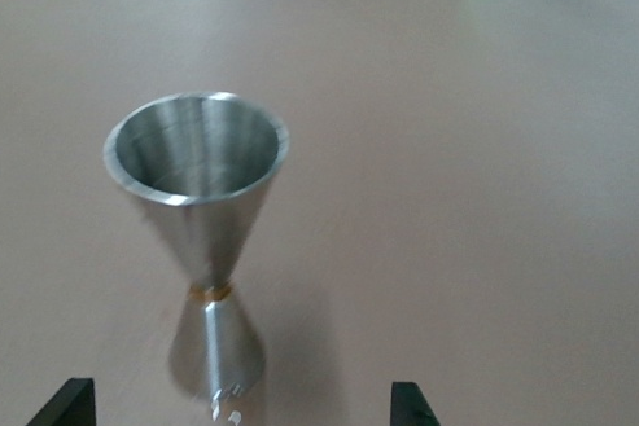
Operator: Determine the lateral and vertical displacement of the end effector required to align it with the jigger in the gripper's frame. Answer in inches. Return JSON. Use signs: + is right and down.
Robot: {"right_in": -0.6, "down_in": -3.0}
